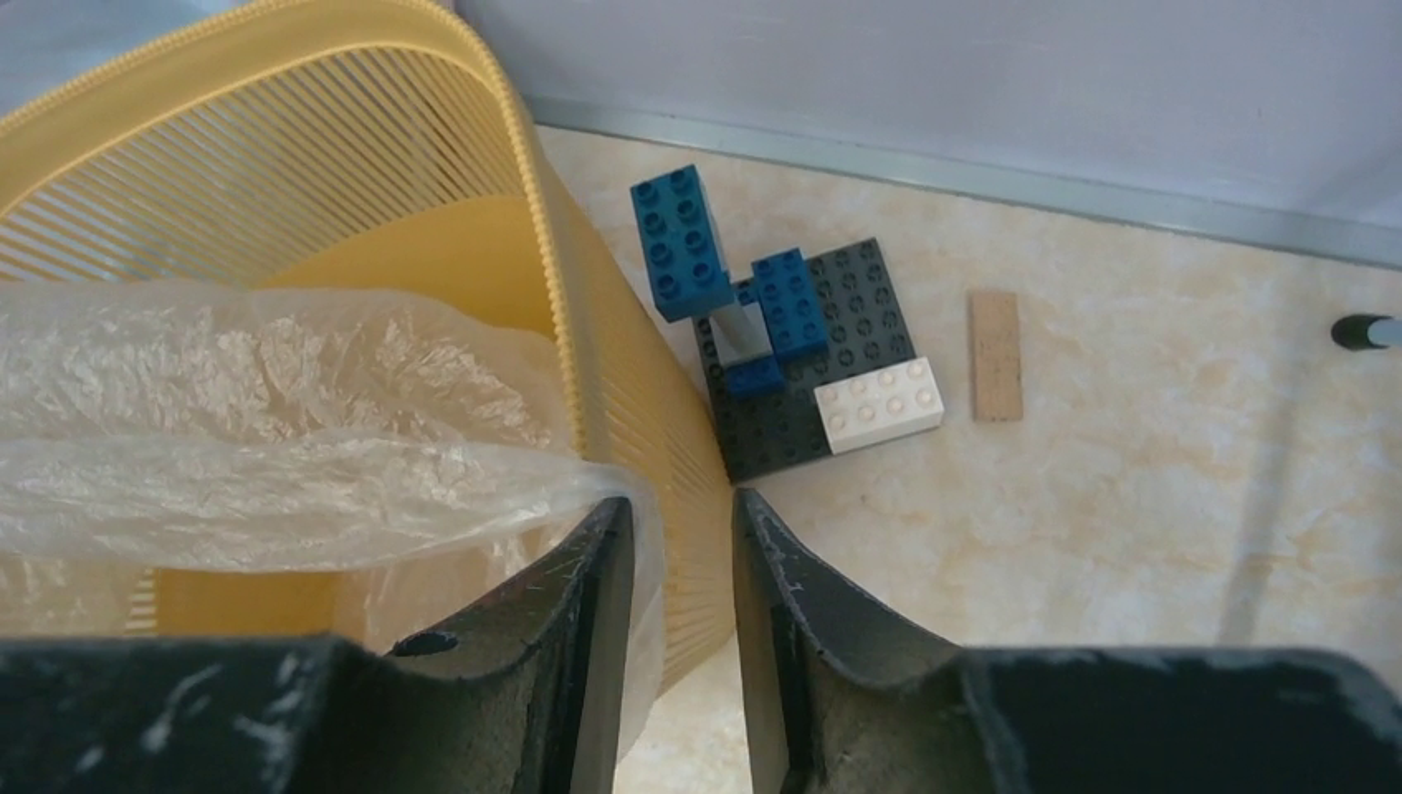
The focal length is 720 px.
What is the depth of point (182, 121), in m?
0.237
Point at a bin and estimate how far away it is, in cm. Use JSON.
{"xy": [300, 148], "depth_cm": 25.6}
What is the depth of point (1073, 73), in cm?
38.5
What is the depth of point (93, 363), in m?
0.209
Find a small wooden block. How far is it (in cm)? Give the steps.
Position in the image: (996, 351)
Edges: (993, 291), (998, 421)
Span in the image = √((998 − 993)² + (421 − 291)²) = 130 px
Physical span ≈ 7.9 cm
Distance = focal length × physical span / span in the image = 720 × 7.9 / 130 = 43.8 cm
